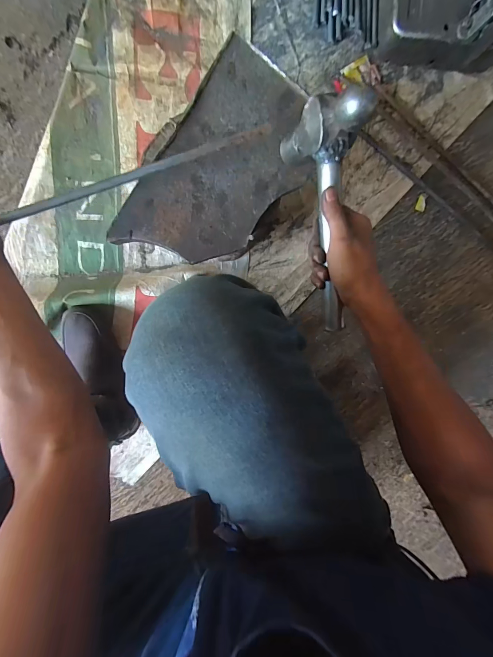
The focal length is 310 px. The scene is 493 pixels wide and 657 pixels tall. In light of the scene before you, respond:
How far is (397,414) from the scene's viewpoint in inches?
13.87

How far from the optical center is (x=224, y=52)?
1.277ft

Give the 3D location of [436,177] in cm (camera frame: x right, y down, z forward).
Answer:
(41.9, -33.2, 68.8)

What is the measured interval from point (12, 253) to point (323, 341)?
647 mm

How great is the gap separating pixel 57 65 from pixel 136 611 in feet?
2.80

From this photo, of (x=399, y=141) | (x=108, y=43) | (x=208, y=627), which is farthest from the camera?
(x=399, y=141)

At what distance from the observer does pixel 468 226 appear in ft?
2.32

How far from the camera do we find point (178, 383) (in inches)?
6.58

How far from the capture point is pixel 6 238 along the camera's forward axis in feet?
1.95

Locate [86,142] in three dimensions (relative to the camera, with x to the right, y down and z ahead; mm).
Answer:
(-305, -355, 595)

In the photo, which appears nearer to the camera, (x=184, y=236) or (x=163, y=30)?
(x=184, y=236)

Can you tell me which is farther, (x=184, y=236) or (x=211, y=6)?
(x=211, y=6)

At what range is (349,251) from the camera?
12.71 inches

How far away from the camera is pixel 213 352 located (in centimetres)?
16.9

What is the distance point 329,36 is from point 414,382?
71.0 cm

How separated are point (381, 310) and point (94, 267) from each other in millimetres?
545

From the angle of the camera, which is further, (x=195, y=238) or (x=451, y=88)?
(x=451, y=88)

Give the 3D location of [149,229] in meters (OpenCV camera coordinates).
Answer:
(-0.129, -0.131, 0.414)

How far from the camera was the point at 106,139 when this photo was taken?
1.968 feet

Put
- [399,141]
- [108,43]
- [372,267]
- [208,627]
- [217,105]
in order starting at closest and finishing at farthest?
[208,627]
[372,267]
[217,105]
[108,43]
[399,141]

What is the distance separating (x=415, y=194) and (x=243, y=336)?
700 mm

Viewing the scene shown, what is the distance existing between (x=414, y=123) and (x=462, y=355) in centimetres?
52.8

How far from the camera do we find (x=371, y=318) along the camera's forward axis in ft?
1.11
